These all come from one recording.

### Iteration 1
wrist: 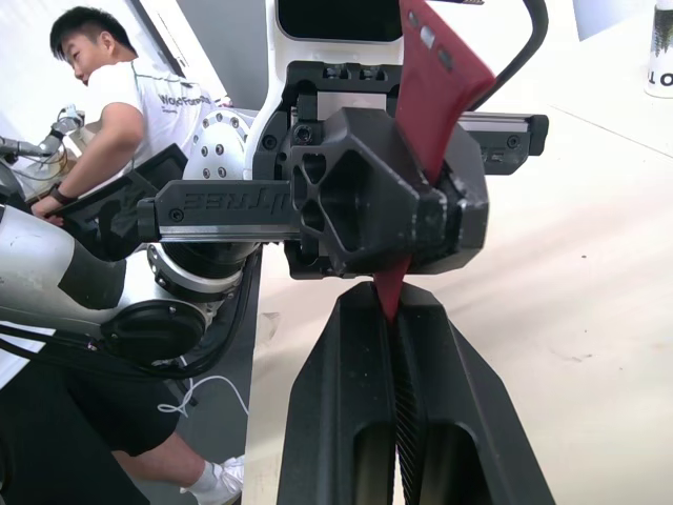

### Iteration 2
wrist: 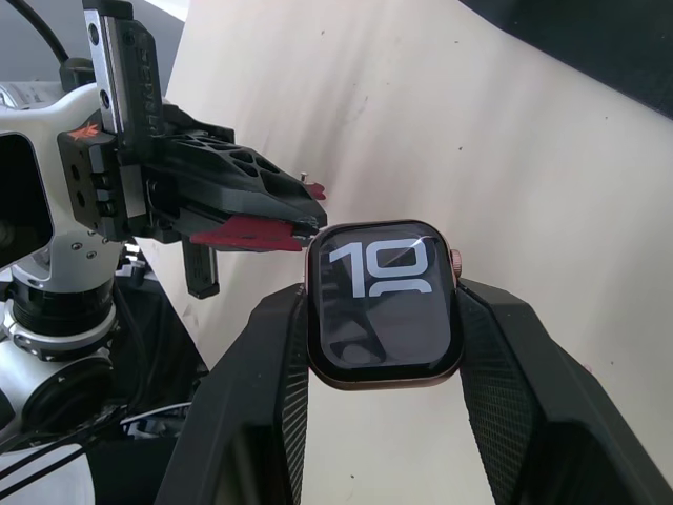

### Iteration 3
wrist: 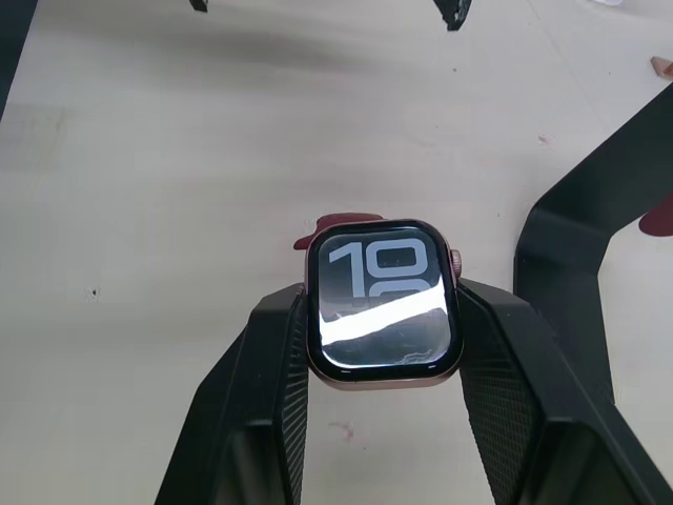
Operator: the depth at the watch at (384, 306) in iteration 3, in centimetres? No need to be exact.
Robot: 9
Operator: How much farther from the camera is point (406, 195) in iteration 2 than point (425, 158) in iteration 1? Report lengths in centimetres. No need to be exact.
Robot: 16
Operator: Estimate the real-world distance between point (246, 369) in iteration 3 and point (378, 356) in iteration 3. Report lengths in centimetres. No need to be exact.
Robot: 3
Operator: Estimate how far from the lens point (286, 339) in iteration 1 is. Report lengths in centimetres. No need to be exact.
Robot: 38
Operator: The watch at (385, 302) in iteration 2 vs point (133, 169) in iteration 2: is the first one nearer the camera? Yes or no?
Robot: yes
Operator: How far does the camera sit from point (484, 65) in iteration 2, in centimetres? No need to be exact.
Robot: 20
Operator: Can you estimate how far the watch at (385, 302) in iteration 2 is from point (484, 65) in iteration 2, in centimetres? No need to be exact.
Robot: 16
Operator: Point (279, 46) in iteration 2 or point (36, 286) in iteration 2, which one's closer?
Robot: point (36, 286) in iteration 2
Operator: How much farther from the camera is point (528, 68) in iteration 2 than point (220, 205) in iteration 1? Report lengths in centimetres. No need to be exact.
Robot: 5
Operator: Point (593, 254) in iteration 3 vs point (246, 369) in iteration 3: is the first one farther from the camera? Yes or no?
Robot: yes
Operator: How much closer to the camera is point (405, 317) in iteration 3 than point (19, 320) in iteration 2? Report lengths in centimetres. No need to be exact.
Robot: 18
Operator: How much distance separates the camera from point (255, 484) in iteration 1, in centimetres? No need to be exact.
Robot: 28
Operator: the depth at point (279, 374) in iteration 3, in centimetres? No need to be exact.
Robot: 6
